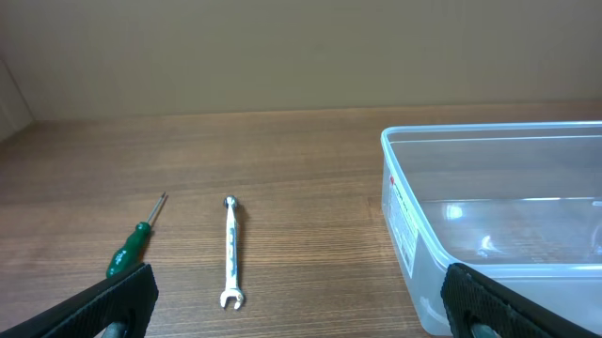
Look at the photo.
From the end effector's own viewpoint, up or down to point at the wrench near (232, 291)? Answer: down
The green-handled screwdriver sits on which side of the fingers, left or right? Answer: left
What is the depth gap between the gripper fingertips and the wrench, along the approach direction only? Answer: about 12.4 cm
Tell me whether the jaws would still fall short of the green-handled screwdriver once pushed 6.2 cm along their axis. (Y/N) Answer: Y
